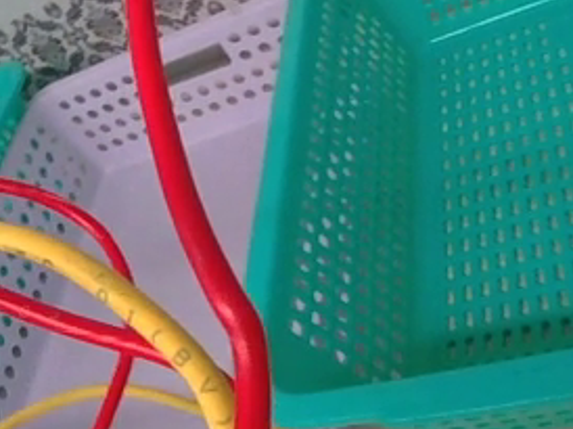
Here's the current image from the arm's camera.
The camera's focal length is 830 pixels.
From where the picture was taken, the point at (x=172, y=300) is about 20 inches away.
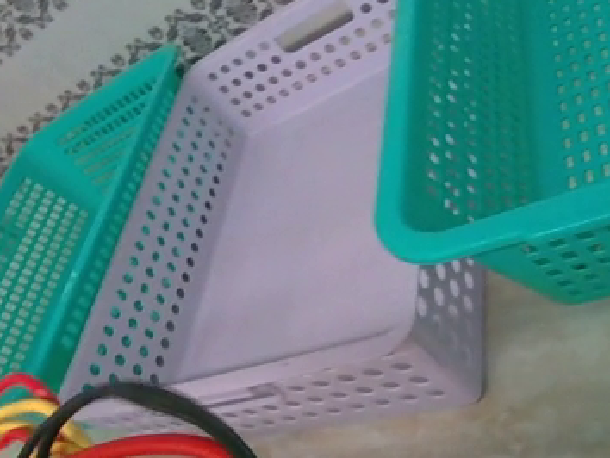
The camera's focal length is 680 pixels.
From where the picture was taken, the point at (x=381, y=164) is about 12 inches away.
